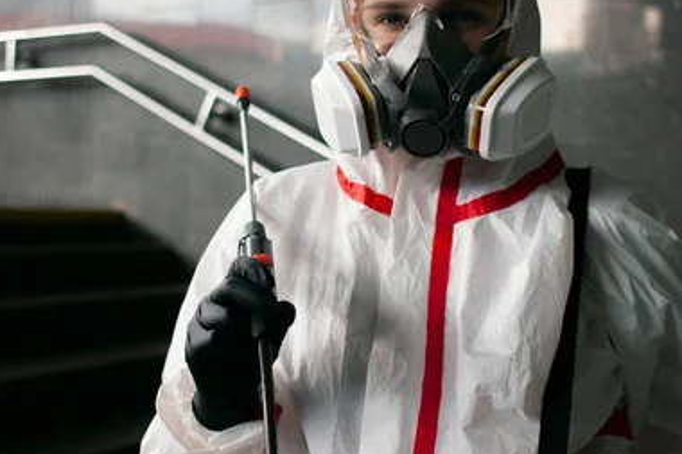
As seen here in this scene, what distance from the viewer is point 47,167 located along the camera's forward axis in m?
3.41

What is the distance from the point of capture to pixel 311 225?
3.27ft

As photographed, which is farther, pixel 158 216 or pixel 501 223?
pixel 158 216

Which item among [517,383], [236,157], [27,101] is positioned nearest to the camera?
[517,383]

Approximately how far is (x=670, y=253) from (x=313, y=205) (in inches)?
15.9

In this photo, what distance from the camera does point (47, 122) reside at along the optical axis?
134 inches

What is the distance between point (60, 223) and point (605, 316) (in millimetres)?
2451

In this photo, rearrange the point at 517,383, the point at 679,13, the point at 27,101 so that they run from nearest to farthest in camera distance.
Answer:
the point at 517,383
the point at 679,13
the point at 27,101

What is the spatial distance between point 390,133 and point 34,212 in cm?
234

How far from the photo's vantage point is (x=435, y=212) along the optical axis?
3.10 ft

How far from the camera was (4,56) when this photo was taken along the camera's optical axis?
11.5ft

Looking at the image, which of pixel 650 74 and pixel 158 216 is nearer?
pixel 650 74

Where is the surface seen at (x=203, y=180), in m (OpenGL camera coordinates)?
(-0.49, 0.17, -3.02)

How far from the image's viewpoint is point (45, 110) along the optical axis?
3.40 meters

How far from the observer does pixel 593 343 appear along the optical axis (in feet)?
2.99

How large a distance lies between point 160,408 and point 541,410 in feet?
1.36

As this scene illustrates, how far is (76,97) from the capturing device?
10.9ft

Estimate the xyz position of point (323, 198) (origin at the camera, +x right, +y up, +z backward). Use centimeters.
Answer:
(-2, 3, -102)

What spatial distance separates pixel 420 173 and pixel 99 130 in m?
2.53

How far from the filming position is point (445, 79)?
0.93 meters

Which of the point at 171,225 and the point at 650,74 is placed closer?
the point at 650,74

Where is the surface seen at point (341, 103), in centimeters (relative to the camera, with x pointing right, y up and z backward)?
(0, 13, -92)

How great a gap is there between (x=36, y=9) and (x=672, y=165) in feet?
8.25
